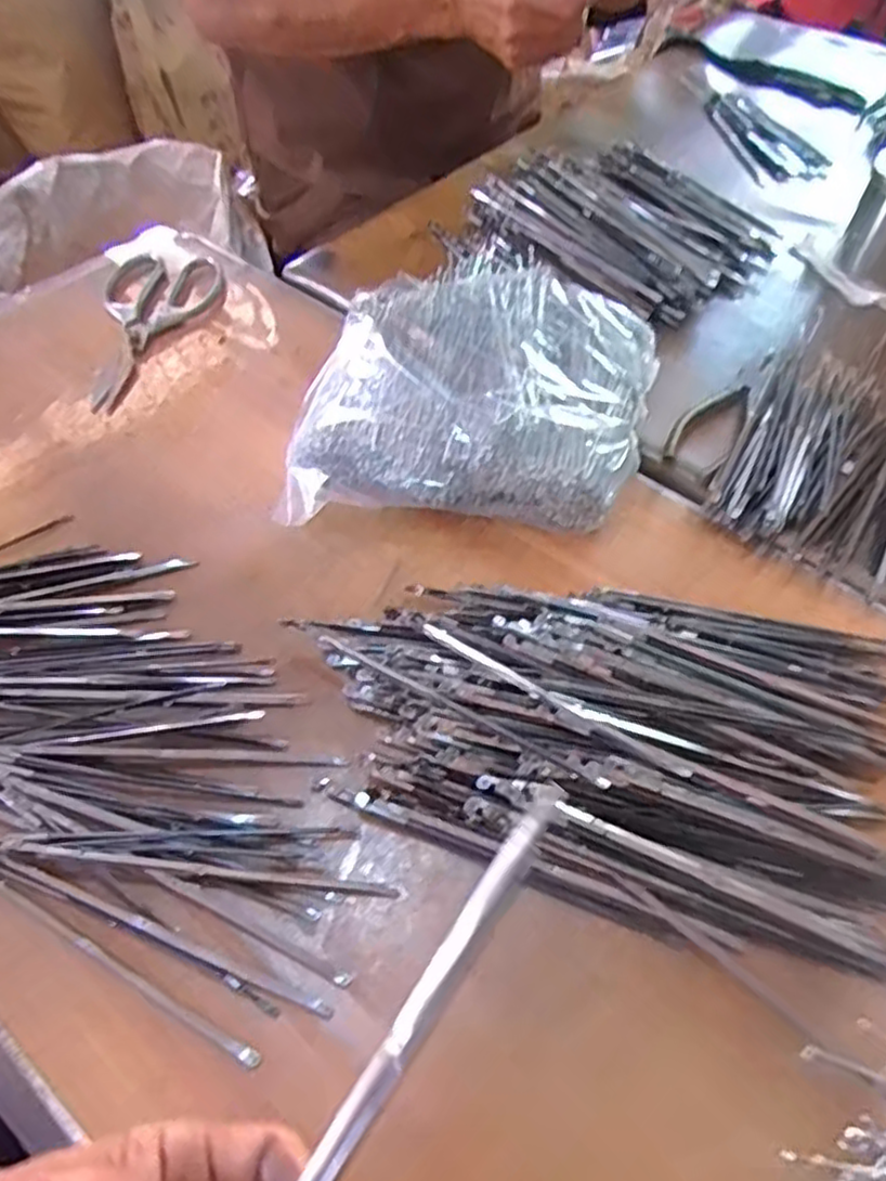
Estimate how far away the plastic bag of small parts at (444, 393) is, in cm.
52.8
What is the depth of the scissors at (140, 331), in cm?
61.3
